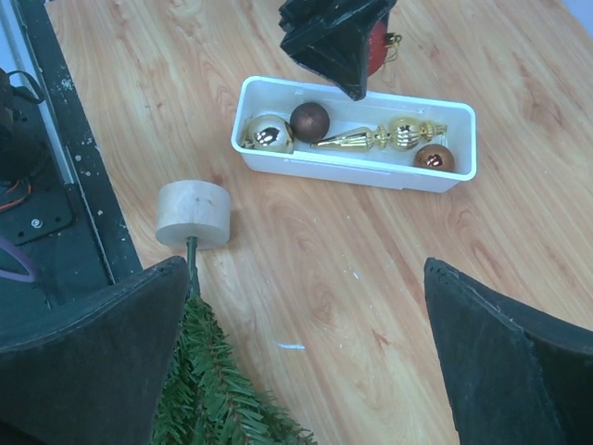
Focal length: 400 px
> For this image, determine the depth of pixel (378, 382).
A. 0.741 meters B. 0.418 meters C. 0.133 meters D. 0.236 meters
B. 0.418 meters
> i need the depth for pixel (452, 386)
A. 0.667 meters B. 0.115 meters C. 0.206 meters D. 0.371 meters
B. 0.115 meters
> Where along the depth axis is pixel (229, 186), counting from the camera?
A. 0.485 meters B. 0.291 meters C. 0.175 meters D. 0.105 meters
A. 0.485 meters
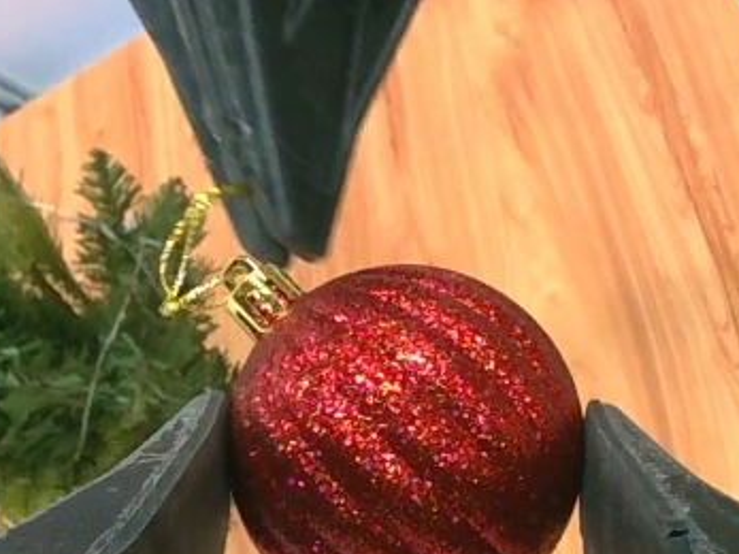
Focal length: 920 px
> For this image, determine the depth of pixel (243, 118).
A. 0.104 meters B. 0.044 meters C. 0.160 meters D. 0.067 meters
C. 0.160 meters
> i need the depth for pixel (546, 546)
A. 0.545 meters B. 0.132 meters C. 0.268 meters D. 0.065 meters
B. 0.132 meters
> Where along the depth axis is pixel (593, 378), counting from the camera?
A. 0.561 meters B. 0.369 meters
A. 0.561 meters
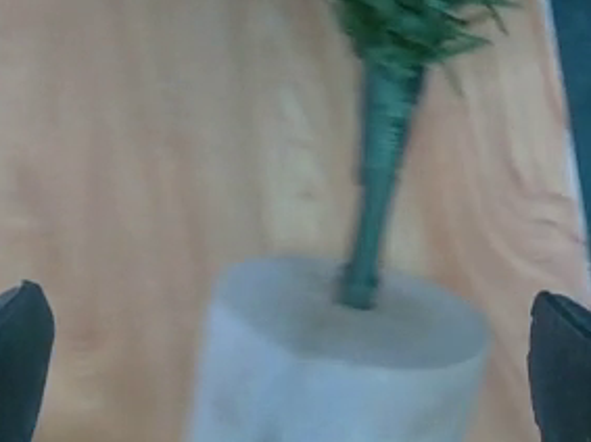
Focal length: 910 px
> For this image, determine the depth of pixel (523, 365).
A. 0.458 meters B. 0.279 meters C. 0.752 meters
B. 0.279 meters
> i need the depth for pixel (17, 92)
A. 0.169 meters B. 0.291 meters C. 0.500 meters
B. 0.291 meters
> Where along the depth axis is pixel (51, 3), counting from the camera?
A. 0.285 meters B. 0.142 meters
A. 0.285 meters
